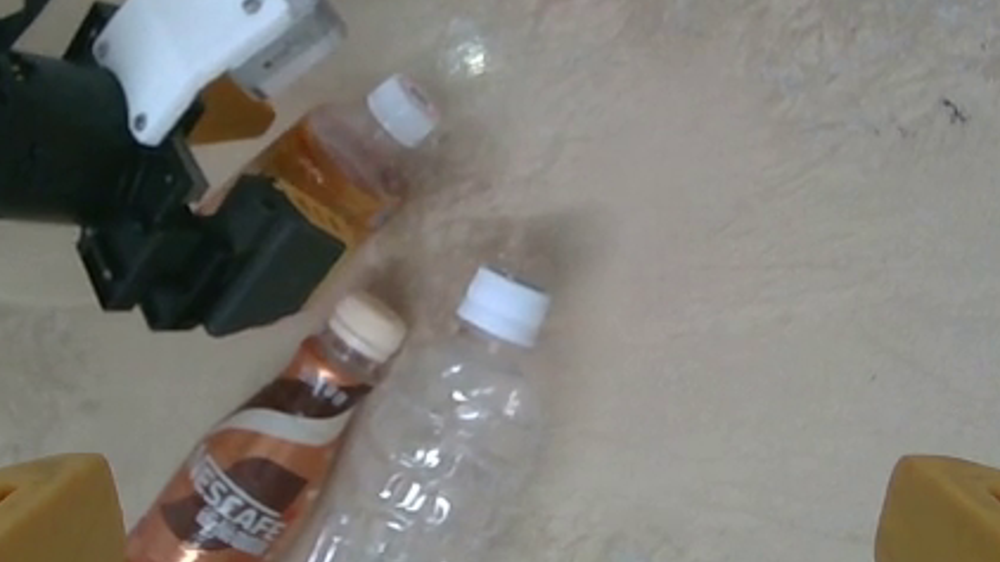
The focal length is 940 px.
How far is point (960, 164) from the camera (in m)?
0.30
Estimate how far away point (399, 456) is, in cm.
36.3
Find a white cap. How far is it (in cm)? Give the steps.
Location: (505, 309)
Endpoints: (467, 291), (541, 324)
Size in pixels = √((541 − 467)² + (324 − 291)²) = 81 px
Physical size ≈ 3.0 cm
Distance from the camera = focal length × physical size ÷ size in pixels = 940 × 3.0 ÷ 81 = 34.8 cm
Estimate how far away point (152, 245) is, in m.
0.31
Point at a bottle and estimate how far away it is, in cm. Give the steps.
Location: (200, 548)
Endpoints: (212, 432), (310, 507)
Size in pixels = √((310 − 212)² + (507 − 432)²) = 123 px
Physical size ≈ 5.2 cm
Distance from the camera = focal length × physical size ÷ size in pixels = 940 × 5.2 ÷ 123 = 39.7 cm
